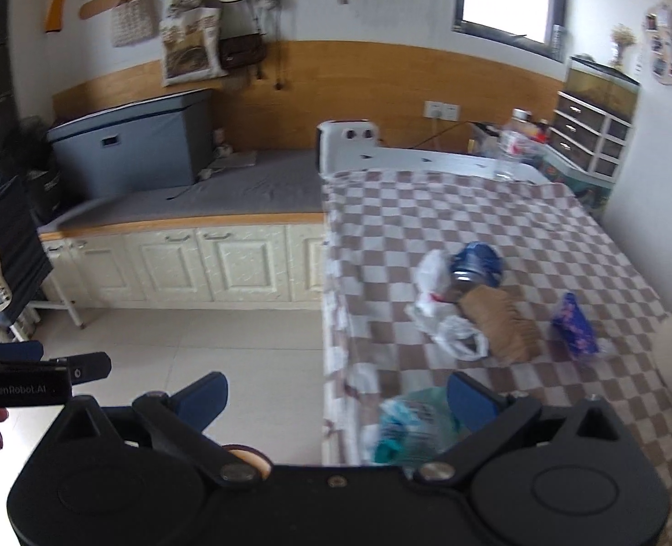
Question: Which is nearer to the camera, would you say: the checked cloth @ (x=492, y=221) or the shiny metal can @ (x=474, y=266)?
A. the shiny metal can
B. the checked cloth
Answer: A

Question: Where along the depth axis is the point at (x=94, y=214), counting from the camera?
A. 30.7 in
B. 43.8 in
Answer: B

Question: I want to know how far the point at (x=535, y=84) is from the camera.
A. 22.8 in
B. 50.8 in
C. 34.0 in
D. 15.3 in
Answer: B

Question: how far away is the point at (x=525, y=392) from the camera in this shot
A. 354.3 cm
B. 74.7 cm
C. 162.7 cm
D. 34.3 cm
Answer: D

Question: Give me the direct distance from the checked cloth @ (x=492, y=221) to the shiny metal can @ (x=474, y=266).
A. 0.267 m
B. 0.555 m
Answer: A

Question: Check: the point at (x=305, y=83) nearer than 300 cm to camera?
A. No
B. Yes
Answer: B

